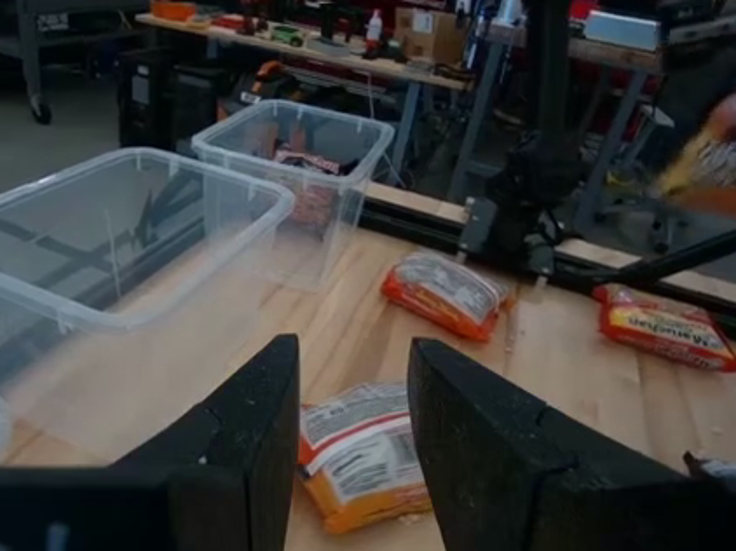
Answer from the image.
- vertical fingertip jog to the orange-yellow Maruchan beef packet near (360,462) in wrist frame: Down 20.3 centimeters
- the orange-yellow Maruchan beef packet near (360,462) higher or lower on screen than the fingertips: Lower
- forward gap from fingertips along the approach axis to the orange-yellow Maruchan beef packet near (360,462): 22.1 centimeters
